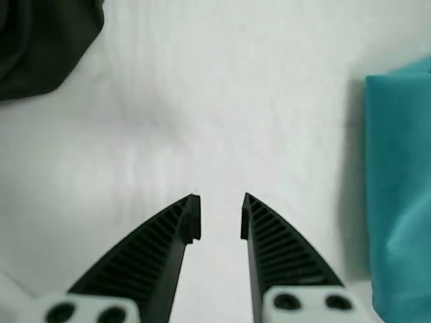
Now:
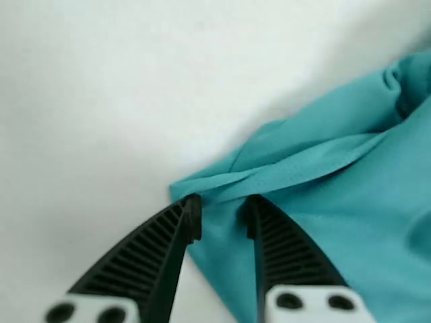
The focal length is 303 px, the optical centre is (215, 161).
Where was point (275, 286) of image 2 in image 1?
on the gripper
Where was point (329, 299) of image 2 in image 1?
on the gripper
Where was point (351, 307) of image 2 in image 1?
on the gripper
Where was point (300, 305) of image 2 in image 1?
on the gripper
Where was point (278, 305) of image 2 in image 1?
on the gripper
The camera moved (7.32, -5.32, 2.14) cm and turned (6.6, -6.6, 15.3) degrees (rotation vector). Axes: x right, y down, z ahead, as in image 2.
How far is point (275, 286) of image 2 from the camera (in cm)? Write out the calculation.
In image 1: it moves with the camera, so can't triangulate
Estimated depth: about 8.1 cm
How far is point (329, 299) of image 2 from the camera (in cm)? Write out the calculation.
In image 1: it moves with the camera, so can't triangulate
Estimated depth: about 7.5 cm
